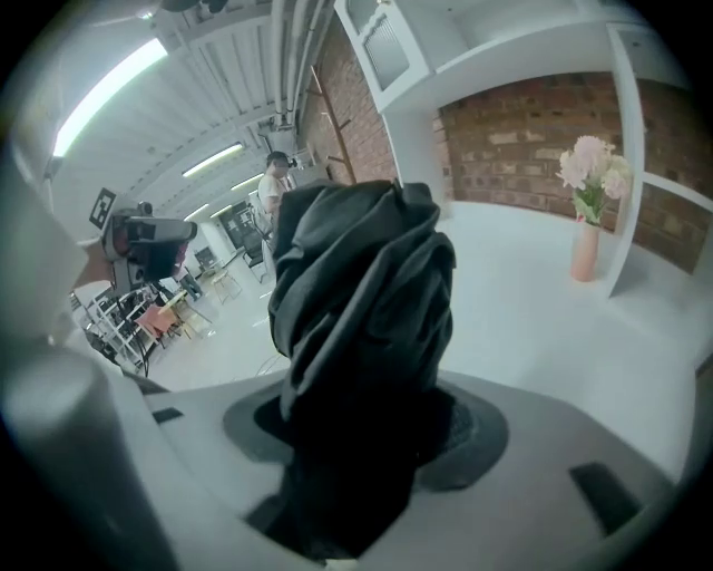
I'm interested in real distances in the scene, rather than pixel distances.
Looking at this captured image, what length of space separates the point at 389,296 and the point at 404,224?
0.03m

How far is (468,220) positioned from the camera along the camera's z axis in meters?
0.62

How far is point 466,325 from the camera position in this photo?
0.26 m

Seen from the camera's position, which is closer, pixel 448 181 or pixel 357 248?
pixel 357 248

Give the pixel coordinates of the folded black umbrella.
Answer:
[361,301]

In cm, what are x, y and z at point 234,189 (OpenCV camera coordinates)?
(-310.1, -244.9, 325.8)

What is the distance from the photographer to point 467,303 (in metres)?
0.29

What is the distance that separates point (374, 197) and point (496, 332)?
0.935 feet

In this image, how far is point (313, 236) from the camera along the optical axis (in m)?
0.07

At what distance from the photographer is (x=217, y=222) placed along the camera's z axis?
341.1 centimetres

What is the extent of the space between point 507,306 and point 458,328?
11.0cm

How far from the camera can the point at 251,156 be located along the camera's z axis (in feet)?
9.85

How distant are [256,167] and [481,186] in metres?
4.75

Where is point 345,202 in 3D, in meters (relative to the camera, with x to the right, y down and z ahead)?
(-0.006, -0.038, 0.070)

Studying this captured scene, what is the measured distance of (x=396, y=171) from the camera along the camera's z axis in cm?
100.4

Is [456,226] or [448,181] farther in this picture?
[448,181]

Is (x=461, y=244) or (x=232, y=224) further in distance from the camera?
(x=232, y=224)

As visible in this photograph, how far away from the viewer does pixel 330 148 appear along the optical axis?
1777mm
